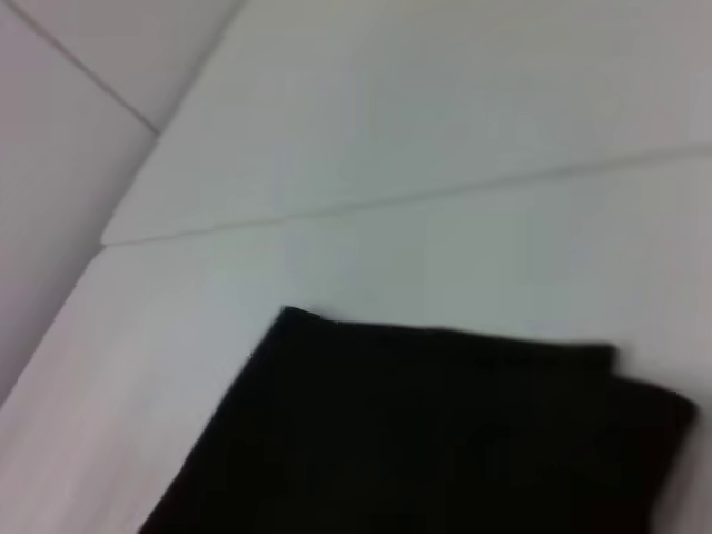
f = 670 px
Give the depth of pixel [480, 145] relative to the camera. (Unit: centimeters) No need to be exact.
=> Maybe 46 cm.
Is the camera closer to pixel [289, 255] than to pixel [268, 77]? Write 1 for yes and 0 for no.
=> 1
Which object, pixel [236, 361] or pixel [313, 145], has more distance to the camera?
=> Pixel [313, 145], by depth.
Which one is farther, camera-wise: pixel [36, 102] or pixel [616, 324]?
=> Pixel [36, 102], it's more distant.
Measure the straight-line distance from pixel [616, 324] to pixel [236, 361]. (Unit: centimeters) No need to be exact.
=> 28 cm
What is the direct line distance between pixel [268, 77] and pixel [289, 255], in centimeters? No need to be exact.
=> Looks like 32 cm.
